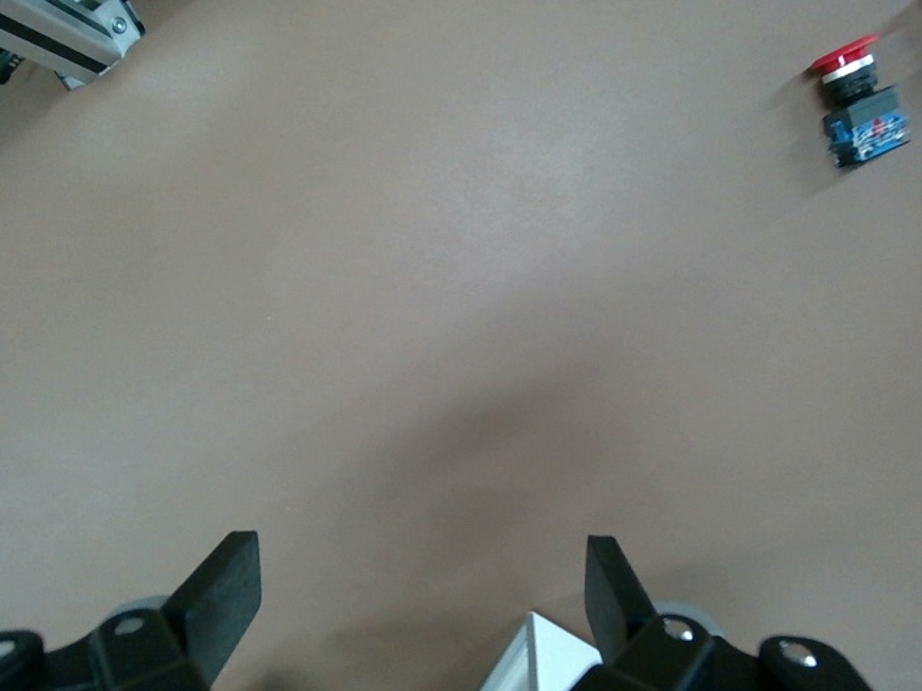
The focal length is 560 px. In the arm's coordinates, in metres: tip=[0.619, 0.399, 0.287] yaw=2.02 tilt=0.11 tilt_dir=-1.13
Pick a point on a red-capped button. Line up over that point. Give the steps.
Red-capped button: at (857, 108)
Spot straight below the gripper: (487, 380)
Error right in the image ≈ 0.256 m
Error up in the image ≈ 0.192 m
Image right, in the arm's axes = (cos(yaw), sin(yaw)) = (cos(2.02), sin(2.02)) = (-0.434, 0.901)
Image up, in the arm's axes = (-sin(yaw), cos(yaw)) = (-0.901, -0.434)
Move = error right · image right + error up · image up = 0.256 · (-0.434, 0.901) + 0.192 · (-0.901, -0.434) = (-0.284, 0.147) m
Goal = tip + move = (0.619, 0.399) + (-0.284, 0.147) = (0.335, 0.546) m
Distance to move = √((-0.284)² + 0.147²) = 0.320 m
Already lined up (within 0.02 m)? 0.320 ≥ 0.02, so no
